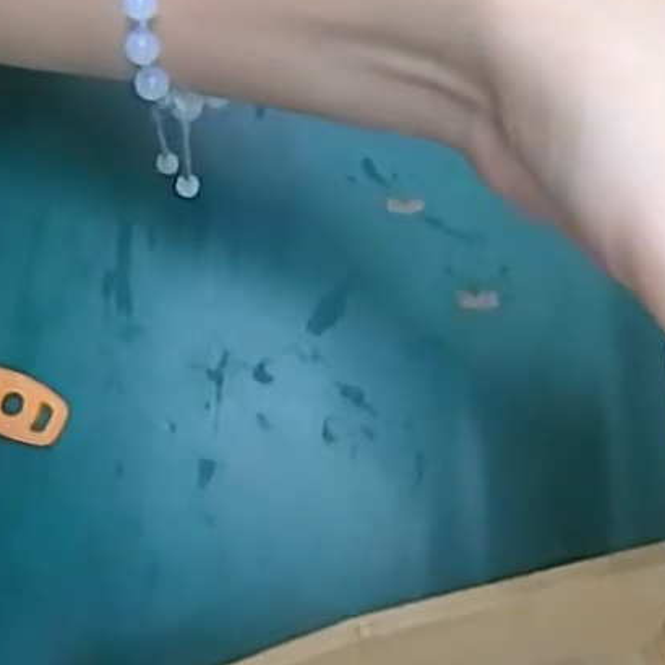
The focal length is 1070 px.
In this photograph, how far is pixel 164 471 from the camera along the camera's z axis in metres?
0.325

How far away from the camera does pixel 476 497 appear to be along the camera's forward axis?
1.084 ft

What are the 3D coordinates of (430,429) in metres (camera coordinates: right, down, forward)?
(0.030, 0.030, 0.336)

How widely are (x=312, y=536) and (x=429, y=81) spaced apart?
0.533 ft

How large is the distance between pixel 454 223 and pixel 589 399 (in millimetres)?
70

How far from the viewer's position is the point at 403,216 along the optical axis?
0.346m

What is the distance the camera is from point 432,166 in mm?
345

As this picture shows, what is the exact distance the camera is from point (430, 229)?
0.346m

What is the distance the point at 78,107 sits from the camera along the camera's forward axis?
340 millimetres

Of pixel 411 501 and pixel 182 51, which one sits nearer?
pixel 182 51

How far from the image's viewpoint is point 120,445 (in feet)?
1.067

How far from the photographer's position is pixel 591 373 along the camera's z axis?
0.339 m

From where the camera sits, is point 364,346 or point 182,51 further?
point 364,346

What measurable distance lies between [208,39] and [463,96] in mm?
65

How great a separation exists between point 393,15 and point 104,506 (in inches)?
7.14

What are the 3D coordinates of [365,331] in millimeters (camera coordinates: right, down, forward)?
(11, 0, 341)

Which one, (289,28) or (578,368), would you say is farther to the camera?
(578,368)

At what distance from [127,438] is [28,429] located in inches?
1.17

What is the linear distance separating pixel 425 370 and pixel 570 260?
5.8 cm

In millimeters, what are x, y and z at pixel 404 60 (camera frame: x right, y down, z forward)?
(14, -54, 210)

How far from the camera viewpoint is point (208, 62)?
24.3 cm
